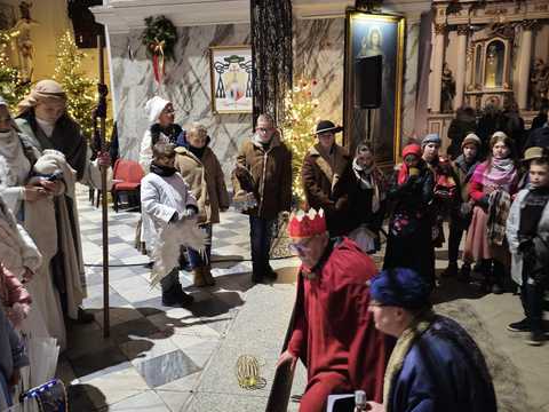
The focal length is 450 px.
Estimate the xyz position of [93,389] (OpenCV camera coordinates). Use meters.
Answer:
(-1.41, 1.43, 3.47)

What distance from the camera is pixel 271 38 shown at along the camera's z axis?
6.65 m

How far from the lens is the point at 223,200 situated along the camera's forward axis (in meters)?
5.85

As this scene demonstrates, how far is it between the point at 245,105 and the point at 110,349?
6753 millimetres

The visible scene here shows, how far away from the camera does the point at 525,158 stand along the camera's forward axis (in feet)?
14.5

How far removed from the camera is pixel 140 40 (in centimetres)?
967

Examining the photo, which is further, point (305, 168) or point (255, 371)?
point (305, 168)

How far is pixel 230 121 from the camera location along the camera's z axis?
9.87 meters

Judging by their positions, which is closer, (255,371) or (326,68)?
(255,371)

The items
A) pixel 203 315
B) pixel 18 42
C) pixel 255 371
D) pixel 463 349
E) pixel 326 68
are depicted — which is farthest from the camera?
pixel 18 42

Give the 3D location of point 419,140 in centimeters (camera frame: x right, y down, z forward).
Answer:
(299, -136, 950)

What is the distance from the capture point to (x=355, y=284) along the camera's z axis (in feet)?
7.71

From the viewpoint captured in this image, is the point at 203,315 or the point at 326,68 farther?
the point at 326,68

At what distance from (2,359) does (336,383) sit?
1600mm

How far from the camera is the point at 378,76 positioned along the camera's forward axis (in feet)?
20.2

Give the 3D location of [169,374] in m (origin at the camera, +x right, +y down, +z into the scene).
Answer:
(-0.86, 1.39, 3.69)

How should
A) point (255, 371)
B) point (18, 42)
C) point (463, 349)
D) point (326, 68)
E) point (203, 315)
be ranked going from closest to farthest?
point (463, 349), point (255, 371), point (203, 315), point (326, 68), point (18, 42)

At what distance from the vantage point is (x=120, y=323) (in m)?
4.57

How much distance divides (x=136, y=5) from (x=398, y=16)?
5228mm

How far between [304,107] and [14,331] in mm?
6594

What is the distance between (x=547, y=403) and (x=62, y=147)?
445 centimetres

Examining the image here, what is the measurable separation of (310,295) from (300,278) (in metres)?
0.15

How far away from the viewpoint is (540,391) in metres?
3.51
